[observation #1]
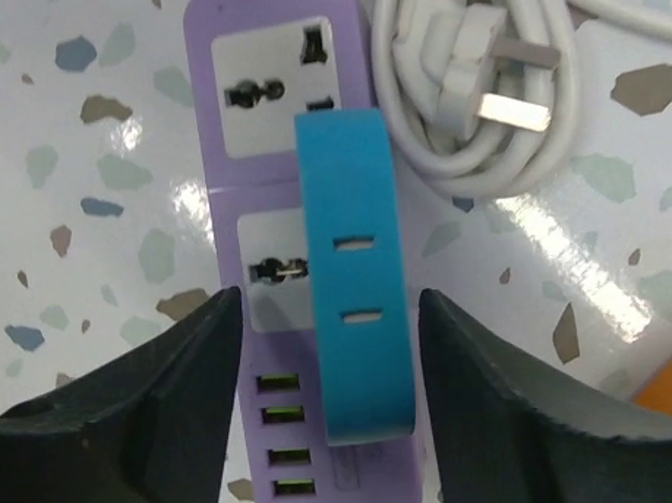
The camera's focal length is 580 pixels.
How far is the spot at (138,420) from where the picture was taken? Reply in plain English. Close to 7.5cm.
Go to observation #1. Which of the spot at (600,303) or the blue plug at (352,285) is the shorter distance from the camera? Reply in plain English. The blue plug at (352,285) is the nearer one.
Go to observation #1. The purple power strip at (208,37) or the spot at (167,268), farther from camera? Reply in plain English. the spot at (167,268)
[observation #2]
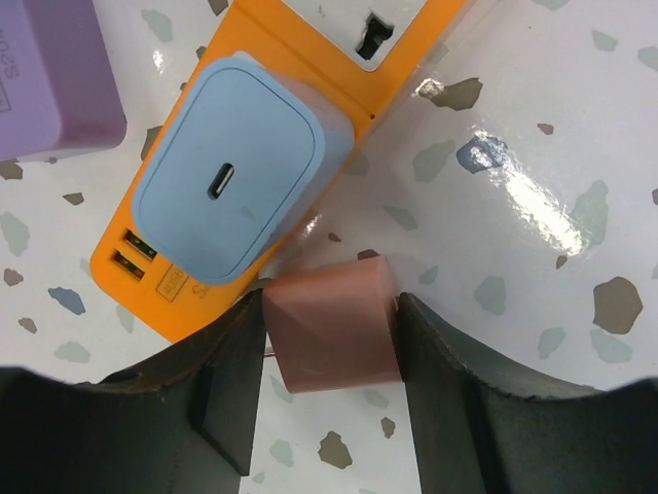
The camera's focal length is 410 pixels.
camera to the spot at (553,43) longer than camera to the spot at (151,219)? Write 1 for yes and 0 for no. 1
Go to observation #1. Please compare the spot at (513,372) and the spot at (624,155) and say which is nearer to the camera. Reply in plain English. The spot at (513,372) is closer to the camera.
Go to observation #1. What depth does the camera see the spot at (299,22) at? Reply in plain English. Somewhere near 15.1cm.
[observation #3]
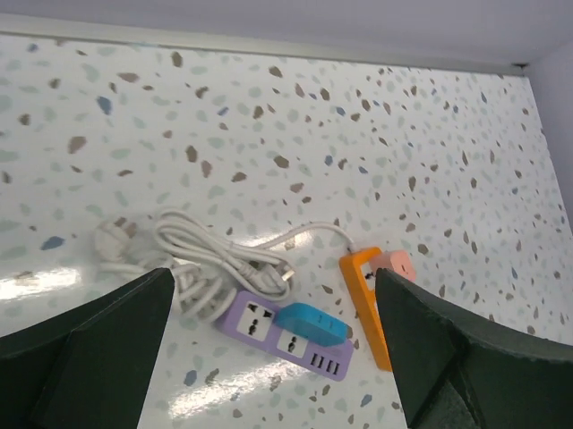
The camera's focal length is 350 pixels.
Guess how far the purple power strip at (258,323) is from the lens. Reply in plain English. 36.8cm, roughly.
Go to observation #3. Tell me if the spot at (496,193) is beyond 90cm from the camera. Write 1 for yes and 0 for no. 0
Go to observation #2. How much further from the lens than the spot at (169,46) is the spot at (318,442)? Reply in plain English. About 3.7cm.
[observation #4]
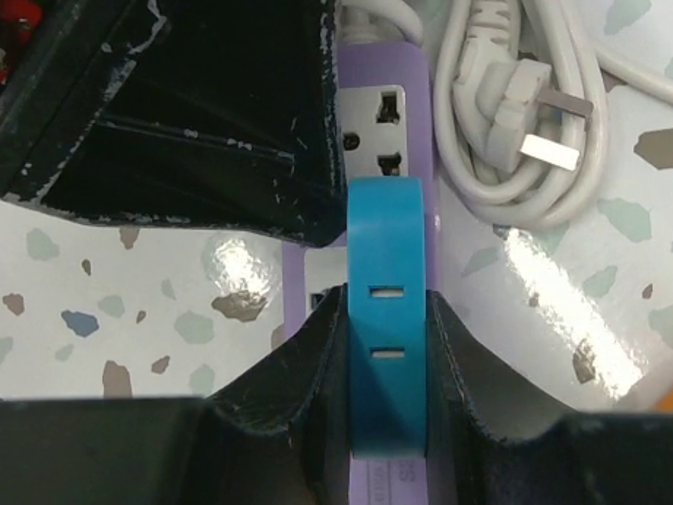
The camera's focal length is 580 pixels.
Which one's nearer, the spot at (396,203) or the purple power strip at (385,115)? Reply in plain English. The spot at (396,203).
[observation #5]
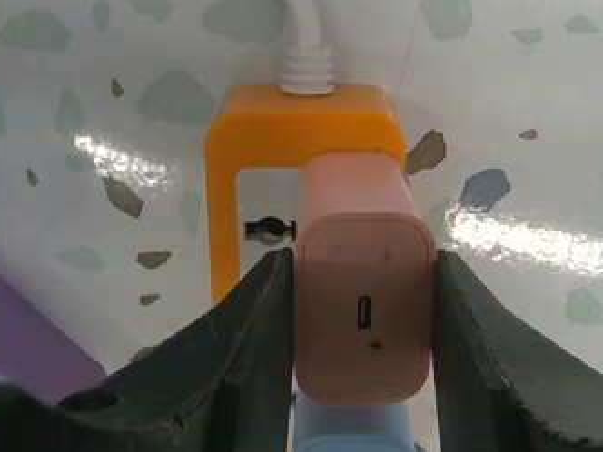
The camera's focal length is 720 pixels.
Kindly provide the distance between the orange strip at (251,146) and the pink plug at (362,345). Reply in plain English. It's about 5.7cm.
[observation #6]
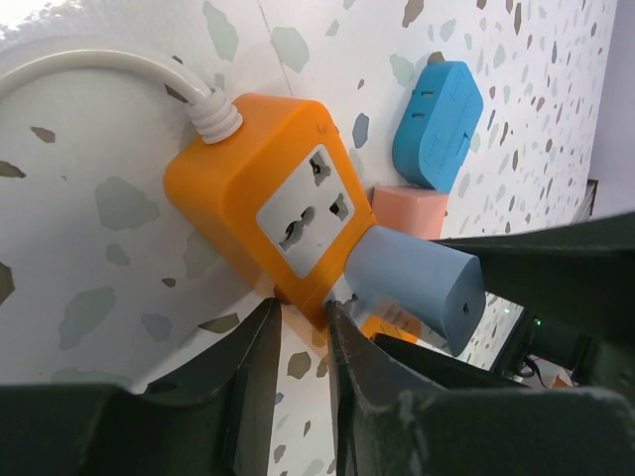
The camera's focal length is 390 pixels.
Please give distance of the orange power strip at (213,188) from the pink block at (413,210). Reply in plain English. Somewhere around 11.1cm.
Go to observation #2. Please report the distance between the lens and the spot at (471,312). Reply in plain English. It's about 15.0cm away.
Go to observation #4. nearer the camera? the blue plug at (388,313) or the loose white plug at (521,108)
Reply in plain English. It looks like the blue plug is nearer.
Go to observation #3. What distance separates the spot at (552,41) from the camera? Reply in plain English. I'd say 65.4cm.
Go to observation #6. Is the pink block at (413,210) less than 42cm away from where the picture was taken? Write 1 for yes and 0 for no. 1
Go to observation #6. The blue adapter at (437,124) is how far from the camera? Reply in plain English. Around 19.9cm.
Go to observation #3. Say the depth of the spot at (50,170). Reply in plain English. Maybe 34.1cm.
